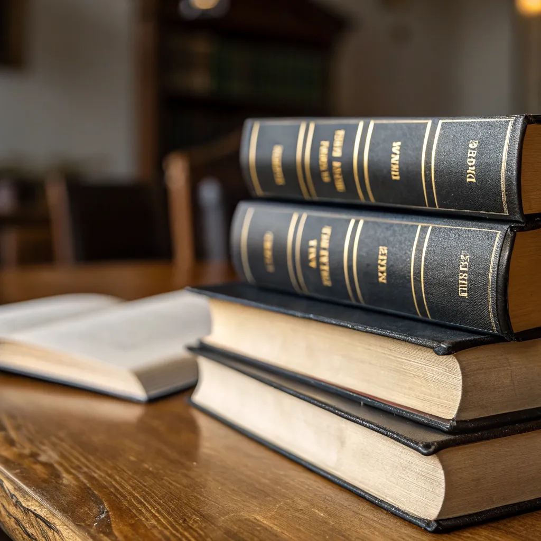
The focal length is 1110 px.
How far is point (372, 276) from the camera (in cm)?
79.0
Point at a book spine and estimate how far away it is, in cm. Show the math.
Location: (390, 163)
Endpoints: (241, 155), (518, 167)
Size in the image = √((518 - 241)² + (167 - 155)²) = 277 px
True size ≈ 19.5 cm
Depth = focal length × true size / size in the image = 1110 × 19.5 / 277 = 78.1 cm
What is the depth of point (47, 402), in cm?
97.4
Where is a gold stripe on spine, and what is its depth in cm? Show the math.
Location: (491, 283)
Endpoints: (493, 330), (498, 231)
Size in the image = √((498 - 493)² + (330 - 231)²) = 99 px
True size ≈ 6.3 cm
Depth = focal length × true size / size in the image = 1110 × 6.3 / 99 = 70.6 cm
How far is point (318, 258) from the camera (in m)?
0.834
